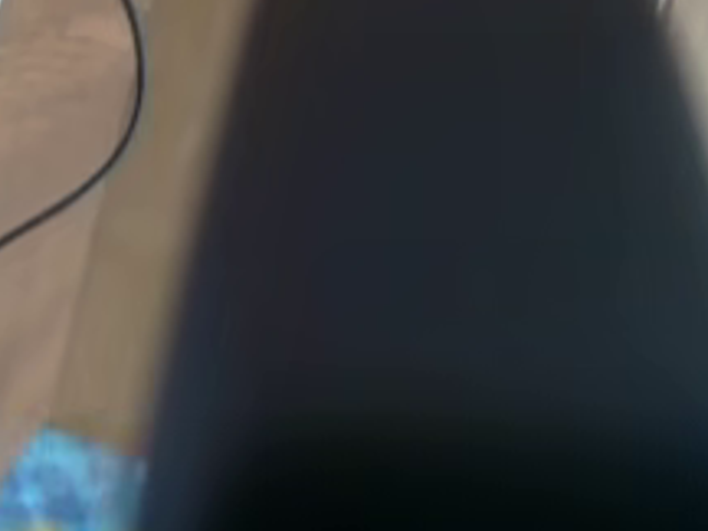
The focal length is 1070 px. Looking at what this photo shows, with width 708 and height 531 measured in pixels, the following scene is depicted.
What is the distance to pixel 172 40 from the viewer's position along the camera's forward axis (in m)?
0.985

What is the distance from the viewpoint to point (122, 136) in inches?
38.46

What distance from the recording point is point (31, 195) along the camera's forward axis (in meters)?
0.749

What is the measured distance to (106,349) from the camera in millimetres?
1075

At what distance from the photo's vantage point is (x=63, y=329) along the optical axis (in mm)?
1029

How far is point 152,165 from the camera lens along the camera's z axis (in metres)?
1.020
